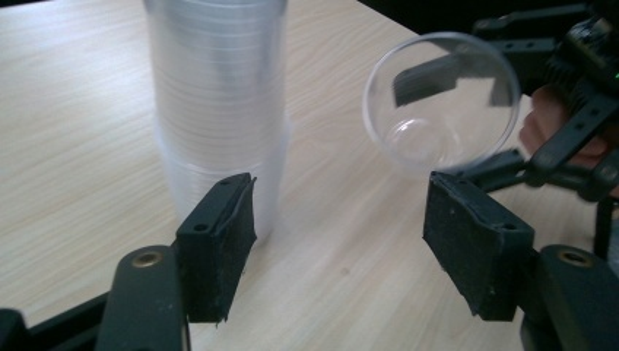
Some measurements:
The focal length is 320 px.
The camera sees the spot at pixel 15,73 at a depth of 29.0 cm.
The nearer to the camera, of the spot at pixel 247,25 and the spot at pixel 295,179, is the spot at pixel 247,25.
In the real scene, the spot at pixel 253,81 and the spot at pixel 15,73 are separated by 30.1 cm, point to point.
